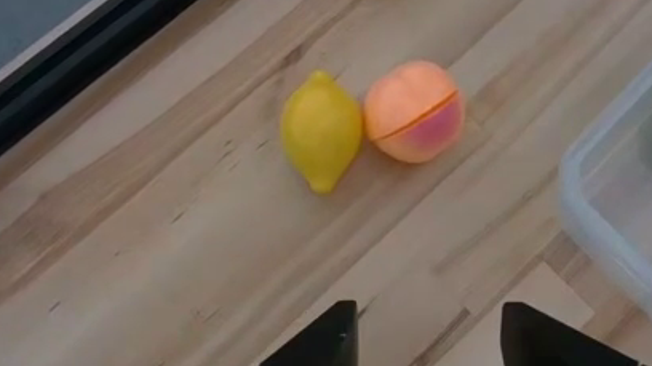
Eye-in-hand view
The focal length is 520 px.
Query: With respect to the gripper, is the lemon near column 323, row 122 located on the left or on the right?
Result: Left.
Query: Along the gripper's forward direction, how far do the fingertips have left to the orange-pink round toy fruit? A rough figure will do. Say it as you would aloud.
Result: One hundred seventy millimetres.
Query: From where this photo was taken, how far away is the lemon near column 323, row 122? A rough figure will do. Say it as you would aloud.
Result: Two hundred fifty-nine millimetres.
